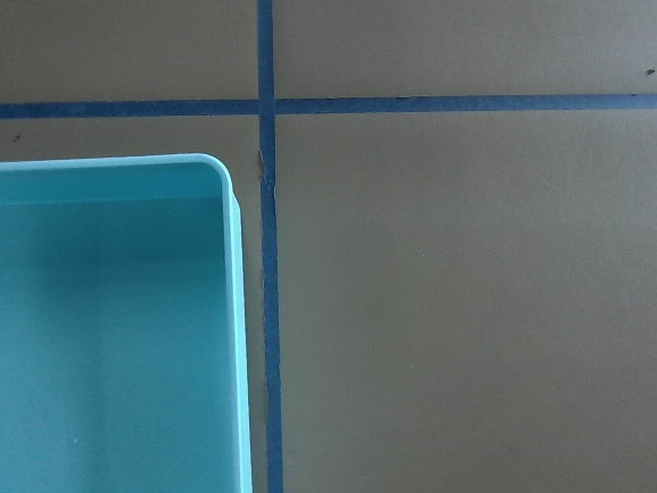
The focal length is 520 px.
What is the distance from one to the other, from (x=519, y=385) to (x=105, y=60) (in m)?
0.35

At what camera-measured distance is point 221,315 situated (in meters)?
0.34

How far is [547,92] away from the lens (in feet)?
1.15

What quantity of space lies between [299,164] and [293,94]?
46 millimetres

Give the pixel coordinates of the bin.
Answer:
(238, 305)

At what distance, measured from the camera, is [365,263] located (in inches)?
13.64

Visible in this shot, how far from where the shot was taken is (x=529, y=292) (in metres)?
0.35

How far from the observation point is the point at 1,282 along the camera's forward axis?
336 mm

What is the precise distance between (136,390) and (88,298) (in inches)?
2.61

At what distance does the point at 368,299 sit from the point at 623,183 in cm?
19.1

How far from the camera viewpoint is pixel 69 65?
0.34 m

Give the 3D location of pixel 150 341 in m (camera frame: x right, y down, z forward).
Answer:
(-0.115, 0.061, 0.340)

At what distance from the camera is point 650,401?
35.5 cm

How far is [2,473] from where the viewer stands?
1.108 ft

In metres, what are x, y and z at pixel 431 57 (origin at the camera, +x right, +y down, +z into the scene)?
(0.068, -0.126, 0.346)
